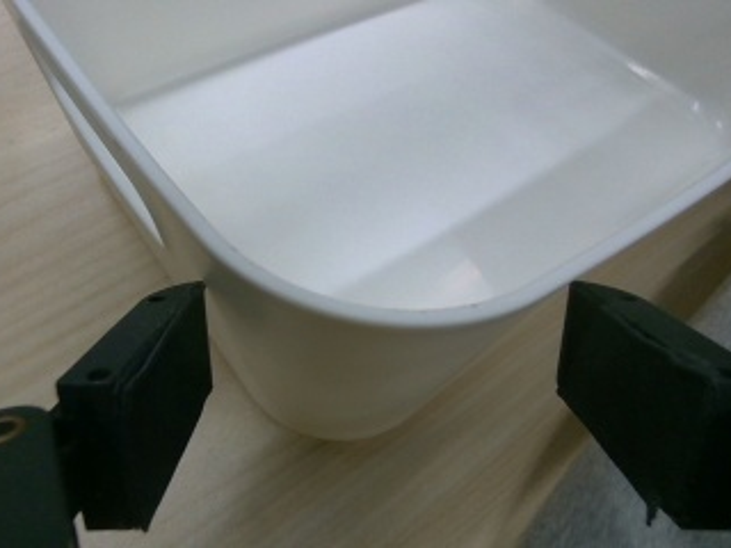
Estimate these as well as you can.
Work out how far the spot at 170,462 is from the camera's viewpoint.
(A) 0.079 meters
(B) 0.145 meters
(A)
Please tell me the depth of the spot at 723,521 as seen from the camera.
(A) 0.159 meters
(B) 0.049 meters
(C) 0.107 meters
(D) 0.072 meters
(D)
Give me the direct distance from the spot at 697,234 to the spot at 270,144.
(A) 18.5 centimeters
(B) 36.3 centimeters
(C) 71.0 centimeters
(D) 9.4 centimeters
(A)
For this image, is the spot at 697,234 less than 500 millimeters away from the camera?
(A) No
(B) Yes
(B)
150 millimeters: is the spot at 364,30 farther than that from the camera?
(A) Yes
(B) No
(A)
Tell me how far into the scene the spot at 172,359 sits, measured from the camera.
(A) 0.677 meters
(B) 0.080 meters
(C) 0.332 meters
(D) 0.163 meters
(B)
